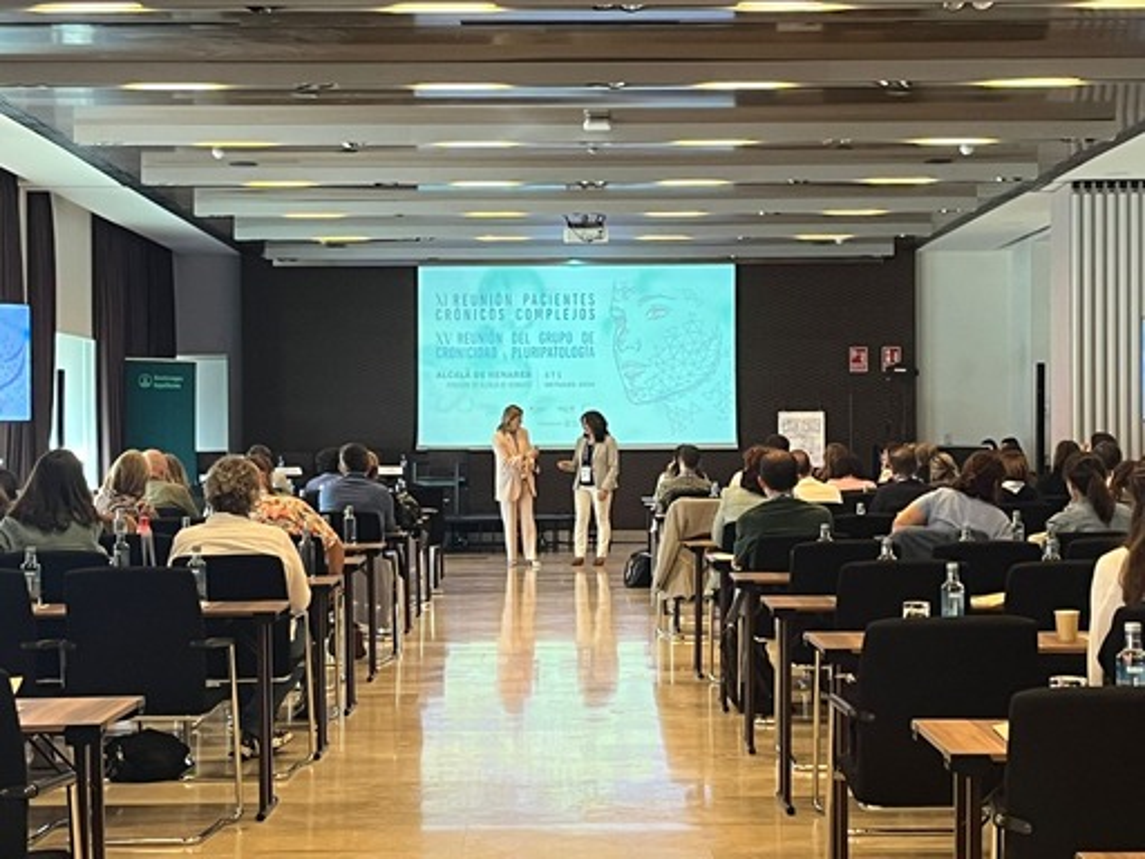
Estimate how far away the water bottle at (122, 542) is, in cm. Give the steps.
Opposite edges: (120, 510), (120, 567)
Physical span ≈ 23.4 cm
Span in pixels = 567 - 510 = 57 px
Focal length ≈ 2030 px
Depth = focal length · physical span / span in pixels = 2030 · 23.4 / 57 = 833.4 cm
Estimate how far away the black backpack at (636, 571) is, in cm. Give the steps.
Opposite edges: (637, 550), (637, 588)
Physical span ≈ 30.8 cm
Span in pixels = 588 - 550 = 38 px
Depth = focal length · physical span / span in pixels = 2030 · 30.8 / 38 = 1645.4 cm
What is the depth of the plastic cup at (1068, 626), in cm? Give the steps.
Opposite edges: (1066, 609), (1066, 643)
Physical span ≈ 10.2 cm
Span in pixels = 643 - 609 = 34 px
Depth = focal length · physical span / span in pixels = 2030 · 10.2 / 34 = 609.0 cm
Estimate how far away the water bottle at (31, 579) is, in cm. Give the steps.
Opposite edges: (25, 549), (40, 603)
Physical span ≈ 20.4 cm
Span in pixels = √((40 - 25)² + (603 - 549)²) = 56 px
Depth = focal length · physical span / span in pixels = 2030 · 20.4 / 56 = 739.5 cm
